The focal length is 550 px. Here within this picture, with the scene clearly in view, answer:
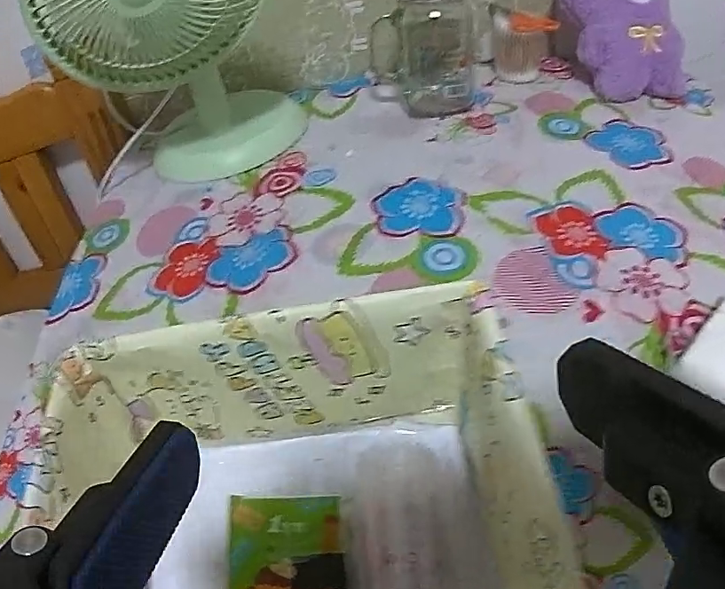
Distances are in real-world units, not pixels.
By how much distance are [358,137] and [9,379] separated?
43.8 centimetres

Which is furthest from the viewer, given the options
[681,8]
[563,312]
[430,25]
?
[681,8]

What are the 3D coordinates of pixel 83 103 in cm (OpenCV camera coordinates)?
(-34.5, -22.7, 57.5)

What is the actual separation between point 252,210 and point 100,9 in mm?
216

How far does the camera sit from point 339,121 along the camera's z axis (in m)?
0.559

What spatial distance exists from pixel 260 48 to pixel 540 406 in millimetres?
528

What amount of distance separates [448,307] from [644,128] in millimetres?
391

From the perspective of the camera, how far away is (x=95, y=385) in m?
0.235

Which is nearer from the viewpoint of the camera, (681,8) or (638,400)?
(638,400)

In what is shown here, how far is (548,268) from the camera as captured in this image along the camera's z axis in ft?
1.180

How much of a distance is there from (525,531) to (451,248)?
248 millimetres

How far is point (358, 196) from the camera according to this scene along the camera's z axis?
453mm

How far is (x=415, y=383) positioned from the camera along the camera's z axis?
0.252 m

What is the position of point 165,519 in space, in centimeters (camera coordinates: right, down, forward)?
(-3.9, 4.4, 9.6)

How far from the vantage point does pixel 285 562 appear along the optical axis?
0.213 metres

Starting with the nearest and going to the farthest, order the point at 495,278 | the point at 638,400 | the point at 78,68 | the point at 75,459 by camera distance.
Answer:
the point at 638,400, the point at 75,459, the point at 495,278, the point at 78,68

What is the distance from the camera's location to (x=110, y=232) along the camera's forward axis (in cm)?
47.6

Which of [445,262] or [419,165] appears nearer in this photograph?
[445,262]

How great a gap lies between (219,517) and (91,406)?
0.085 meters

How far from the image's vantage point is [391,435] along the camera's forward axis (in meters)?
0.271

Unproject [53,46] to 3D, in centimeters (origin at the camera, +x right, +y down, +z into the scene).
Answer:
(-26.5, -20.2, 37.1)

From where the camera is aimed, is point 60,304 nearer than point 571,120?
Yes

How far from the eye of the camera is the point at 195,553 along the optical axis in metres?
0.241
